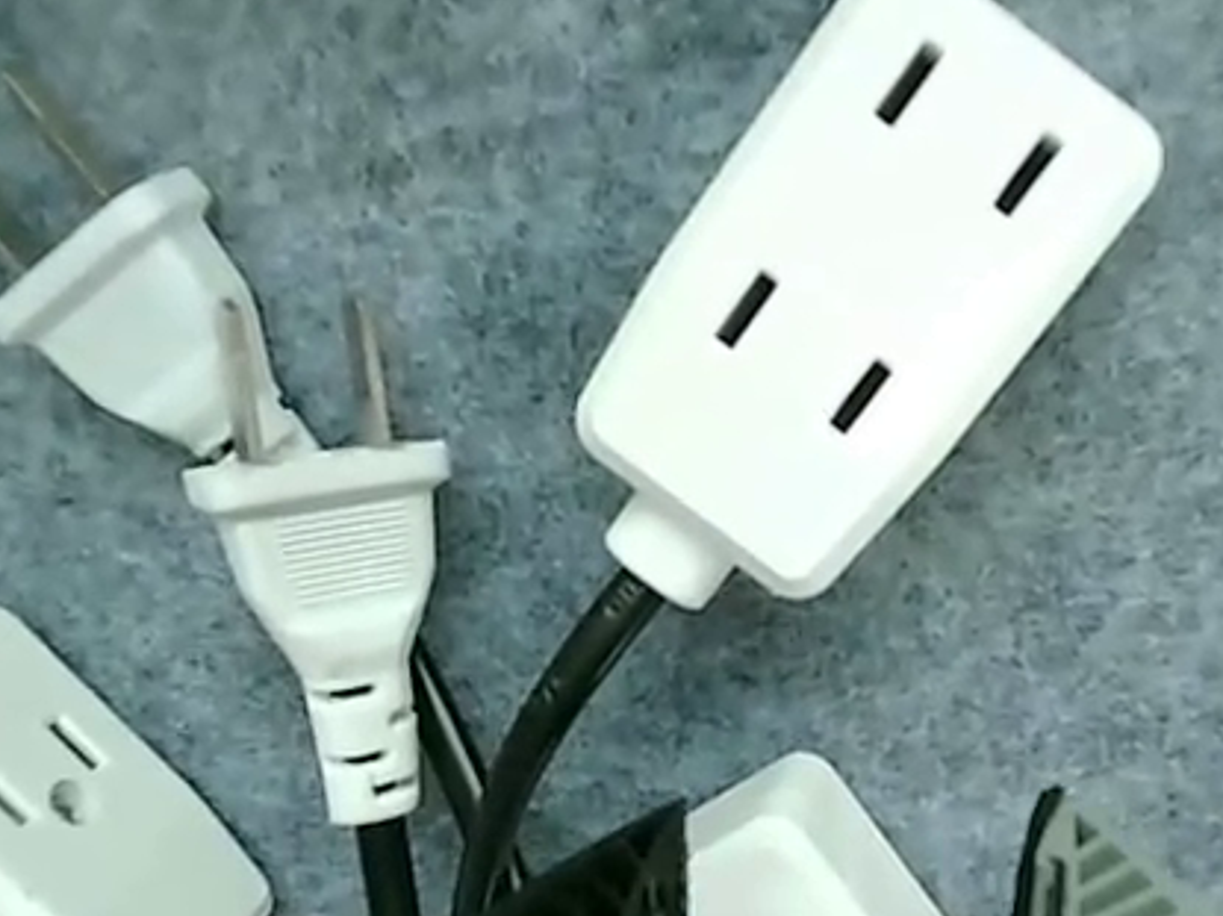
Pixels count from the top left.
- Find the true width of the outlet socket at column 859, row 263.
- 1.1 inches.
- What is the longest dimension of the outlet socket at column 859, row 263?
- 2.2 inches.
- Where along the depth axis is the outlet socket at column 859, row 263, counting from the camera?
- 4.2 inches.
